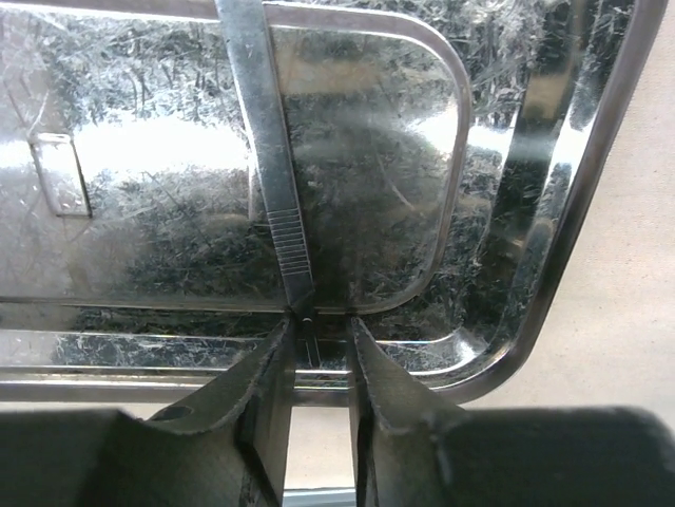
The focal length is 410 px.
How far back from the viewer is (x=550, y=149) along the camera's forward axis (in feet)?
0.385

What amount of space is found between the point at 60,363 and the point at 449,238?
146mm

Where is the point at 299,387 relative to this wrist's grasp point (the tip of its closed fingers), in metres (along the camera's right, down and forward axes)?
(-0.009, 0.026, 0.010)

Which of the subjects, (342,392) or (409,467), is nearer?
(409,467)

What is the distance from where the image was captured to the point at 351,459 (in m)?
0.186

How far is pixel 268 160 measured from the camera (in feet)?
0.385

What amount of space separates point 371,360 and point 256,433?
0.033 meters

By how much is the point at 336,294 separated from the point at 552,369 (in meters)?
0.095

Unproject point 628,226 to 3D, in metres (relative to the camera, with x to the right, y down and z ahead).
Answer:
(0.094, -0.010, 0.135)

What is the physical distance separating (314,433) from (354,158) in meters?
0.119

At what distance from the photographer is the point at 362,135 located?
11.6cm

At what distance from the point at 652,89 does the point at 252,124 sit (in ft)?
0.370

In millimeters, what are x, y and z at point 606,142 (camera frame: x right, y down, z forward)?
(74, -32, 114)

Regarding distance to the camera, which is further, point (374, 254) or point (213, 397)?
point (374, 254)

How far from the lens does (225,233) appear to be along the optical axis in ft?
0.422

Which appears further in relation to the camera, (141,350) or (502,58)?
(141,350)

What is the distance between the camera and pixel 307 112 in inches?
4.41

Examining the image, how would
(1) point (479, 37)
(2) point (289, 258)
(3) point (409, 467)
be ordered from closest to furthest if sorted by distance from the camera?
(3) point (409, 467) → (1) point (479, 37) → (2) point (289, 258)

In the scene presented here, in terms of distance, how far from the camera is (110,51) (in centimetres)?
10.3

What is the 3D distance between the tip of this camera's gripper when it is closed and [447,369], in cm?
5.1

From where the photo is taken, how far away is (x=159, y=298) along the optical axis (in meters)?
0.140

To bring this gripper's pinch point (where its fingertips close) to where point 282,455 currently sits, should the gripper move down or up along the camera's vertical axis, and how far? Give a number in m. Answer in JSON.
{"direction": "down", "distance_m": 0.033}

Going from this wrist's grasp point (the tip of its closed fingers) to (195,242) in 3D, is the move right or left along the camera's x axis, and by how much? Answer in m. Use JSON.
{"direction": "left", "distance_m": 0.039}

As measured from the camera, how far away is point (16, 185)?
0.118 metres

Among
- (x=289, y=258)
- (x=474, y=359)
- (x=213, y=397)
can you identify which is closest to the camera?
(x=213, y=397)

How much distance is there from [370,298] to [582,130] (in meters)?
0.081

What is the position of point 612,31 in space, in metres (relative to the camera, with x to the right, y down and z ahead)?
(0.067, -0.057, 0.102)
